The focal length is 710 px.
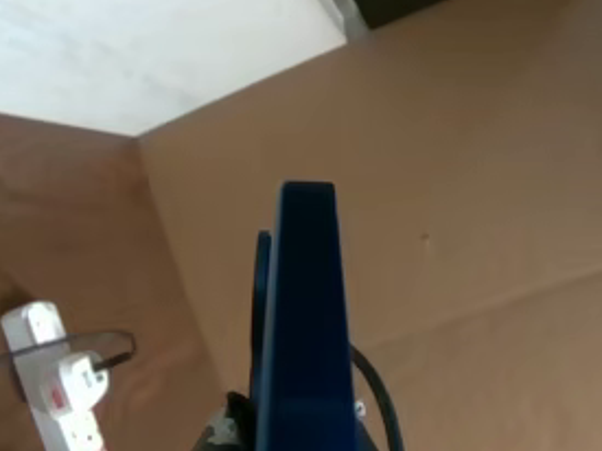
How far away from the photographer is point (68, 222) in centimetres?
82.6

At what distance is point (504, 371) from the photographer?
37.58 inches

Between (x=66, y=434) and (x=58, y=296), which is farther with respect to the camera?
(x=58, y=296)

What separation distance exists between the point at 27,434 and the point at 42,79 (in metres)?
0.343

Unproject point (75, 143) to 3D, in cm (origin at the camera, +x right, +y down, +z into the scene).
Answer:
(-28.9, -10.6, 90.5)

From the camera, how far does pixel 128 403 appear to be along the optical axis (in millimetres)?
810

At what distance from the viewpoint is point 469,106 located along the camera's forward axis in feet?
3.097

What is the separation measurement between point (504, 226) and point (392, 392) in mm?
275

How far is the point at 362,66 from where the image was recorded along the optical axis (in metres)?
0.980

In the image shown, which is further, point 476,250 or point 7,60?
point 476,250

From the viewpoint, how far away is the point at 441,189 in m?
0.962

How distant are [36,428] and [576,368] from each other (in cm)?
66.2

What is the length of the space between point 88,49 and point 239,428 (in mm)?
652

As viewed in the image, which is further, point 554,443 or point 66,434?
point 554,443

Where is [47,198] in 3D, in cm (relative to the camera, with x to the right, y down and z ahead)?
(-28.5, -3.1, 79.6)

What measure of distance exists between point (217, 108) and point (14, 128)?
33.7cm

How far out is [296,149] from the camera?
101.4 centimetres

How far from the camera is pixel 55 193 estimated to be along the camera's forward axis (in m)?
0.815

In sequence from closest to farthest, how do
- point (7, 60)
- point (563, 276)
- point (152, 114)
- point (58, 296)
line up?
1. point (7, 60)
2. point (58, 296)
3. point (563, 276)
4. point (152, 114)

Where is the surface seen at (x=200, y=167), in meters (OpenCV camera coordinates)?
(-0.150, -0.087, 1.060)

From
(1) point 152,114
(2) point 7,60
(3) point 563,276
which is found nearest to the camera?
(2) point 7,60

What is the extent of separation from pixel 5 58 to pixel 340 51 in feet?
1.607

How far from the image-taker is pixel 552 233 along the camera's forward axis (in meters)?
0.928
